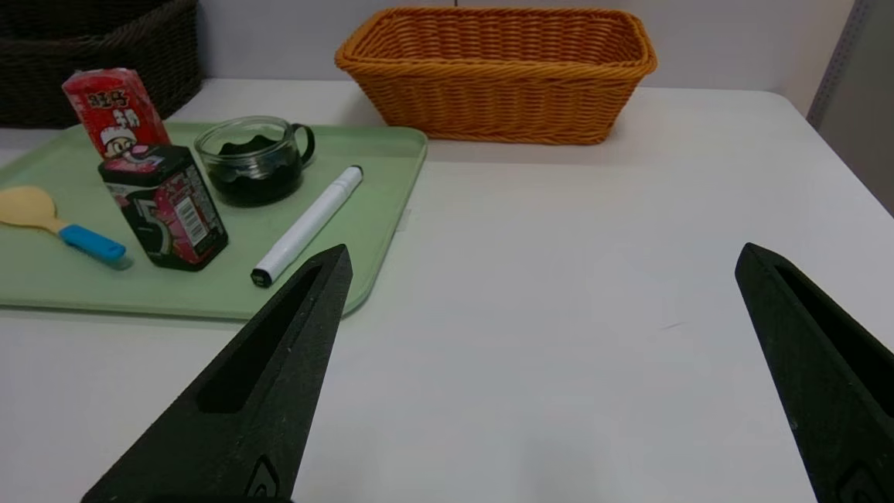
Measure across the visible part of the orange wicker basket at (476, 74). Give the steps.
True size ≈ 25.5 cm
Opposite edges: (349, 73), (642, 77)
Apparent size = sqrt((642 - 349)^2 + (77 - 73)^2) = 293 px
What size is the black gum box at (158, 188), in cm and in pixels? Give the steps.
True size ≈ 8.9 cm
Opposite edges: (136, 144), (200, 269)
Apparent size = sqrt((200 - 136)^2 + (269 - 144)^2) = 140 px
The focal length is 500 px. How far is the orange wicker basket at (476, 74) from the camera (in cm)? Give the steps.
Depth = focal length * true size / apparent size = 500 * 25.5 / 293 = 43.5 cm
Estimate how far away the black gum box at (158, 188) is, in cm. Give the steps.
Depth = focal length * true size / apparent size = 500 * 8.9 / 140 = 31.8 cm
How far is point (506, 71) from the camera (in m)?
0.42
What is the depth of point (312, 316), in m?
0.09
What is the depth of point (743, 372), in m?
0.29
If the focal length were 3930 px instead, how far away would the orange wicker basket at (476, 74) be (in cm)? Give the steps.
Depth = focal length * true size / apparent size = 3930 * 25.5 / 293 = 342.0 cm
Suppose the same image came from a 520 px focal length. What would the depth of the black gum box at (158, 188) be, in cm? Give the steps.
Depth = focal length * true size / apparent size = 520 * 8.9 / 140 = 33.1 cm
